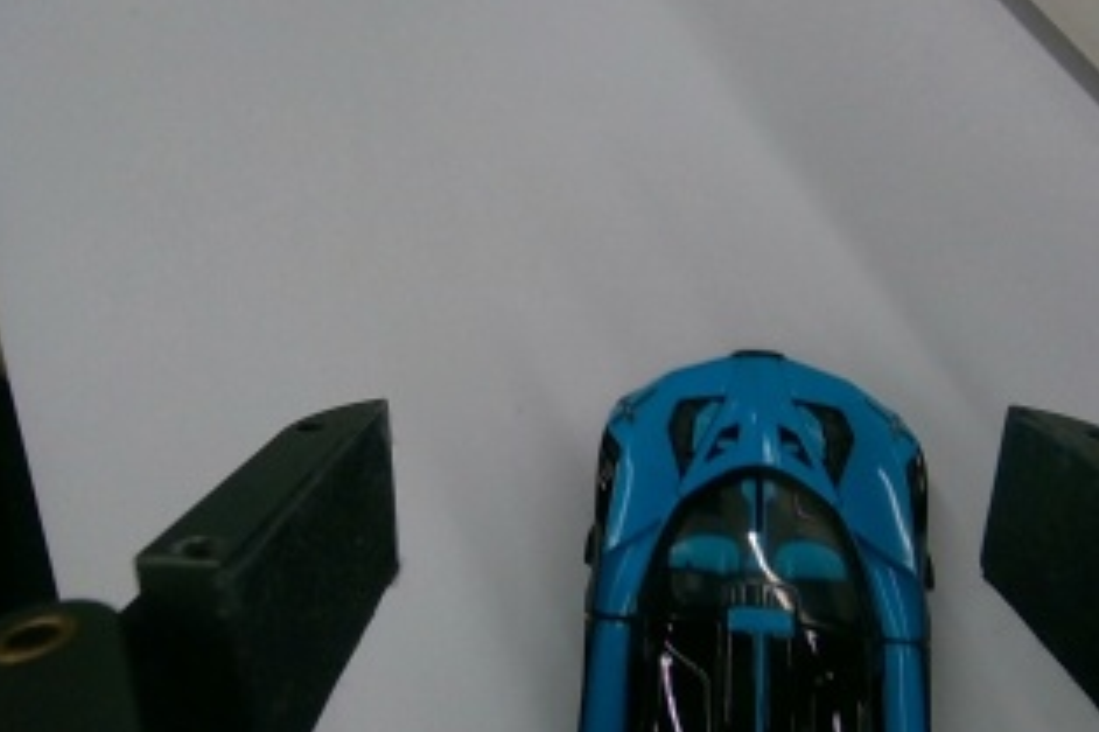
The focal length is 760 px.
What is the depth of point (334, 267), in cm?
21.1
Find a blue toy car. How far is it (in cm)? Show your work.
Position in the image: (757, 621)
Edges: (593, 577), (929, 577)
Apparent size = 929 - 593 = 336 px
Real size ~ 6.5 cm
Depth = focal length * real size / apparent size = 760 * 6.5 / 336 = 14.7 cm
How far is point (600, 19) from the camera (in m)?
0.241
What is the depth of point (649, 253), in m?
0.205
